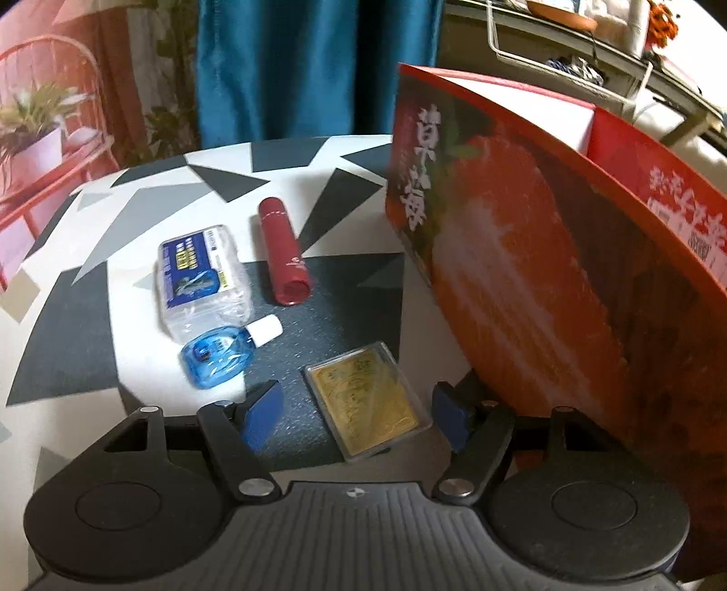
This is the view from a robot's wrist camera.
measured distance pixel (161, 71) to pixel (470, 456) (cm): 107
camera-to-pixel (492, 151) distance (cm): 12
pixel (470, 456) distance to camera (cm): 7
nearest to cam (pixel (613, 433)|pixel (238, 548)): pixel (238, 548)
